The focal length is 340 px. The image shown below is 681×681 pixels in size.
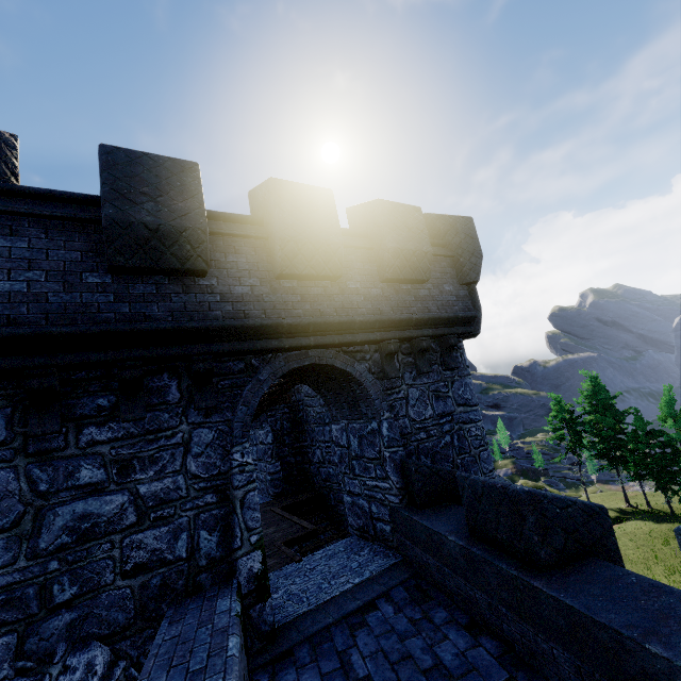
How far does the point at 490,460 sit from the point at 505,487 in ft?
16.6

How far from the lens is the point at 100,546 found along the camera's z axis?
4.57 metres

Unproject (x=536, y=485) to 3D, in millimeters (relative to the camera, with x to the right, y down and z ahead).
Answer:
(23333, 17262, 40469)

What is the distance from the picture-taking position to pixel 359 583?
246 inches

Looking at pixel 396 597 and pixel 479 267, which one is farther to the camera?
pixel 479 267

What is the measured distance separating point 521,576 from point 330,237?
5.85m

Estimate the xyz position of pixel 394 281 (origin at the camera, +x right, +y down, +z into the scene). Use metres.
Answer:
(1.22, -1.34, 7.74)

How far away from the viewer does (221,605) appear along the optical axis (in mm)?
4504

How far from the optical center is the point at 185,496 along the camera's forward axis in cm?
521

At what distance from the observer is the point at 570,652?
11.0 feet

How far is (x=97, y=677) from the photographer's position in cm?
410

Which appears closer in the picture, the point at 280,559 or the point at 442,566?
the point at 442,566

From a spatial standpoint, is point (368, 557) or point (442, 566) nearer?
point (442, 566)

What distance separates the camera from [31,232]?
4621 millimetres

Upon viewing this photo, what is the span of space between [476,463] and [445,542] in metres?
3.67

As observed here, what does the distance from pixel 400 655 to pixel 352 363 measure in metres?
4.62

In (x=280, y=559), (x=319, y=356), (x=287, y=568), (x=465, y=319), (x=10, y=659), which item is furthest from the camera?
(x=465, y=319)

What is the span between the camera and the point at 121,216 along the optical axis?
4766 mm

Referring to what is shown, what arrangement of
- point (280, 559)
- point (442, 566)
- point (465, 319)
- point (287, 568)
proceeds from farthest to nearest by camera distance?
1. point (465, 319)
2. point (280, 559)
3. point (287, 568)
4. point (442, 566)

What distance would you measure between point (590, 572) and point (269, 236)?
6593mm

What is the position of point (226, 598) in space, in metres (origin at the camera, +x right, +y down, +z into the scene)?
(-1.57, 3.54, 4.68)

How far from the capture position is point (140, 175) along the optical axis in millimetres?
5035

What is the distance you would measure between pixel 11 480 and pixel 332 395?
580cm
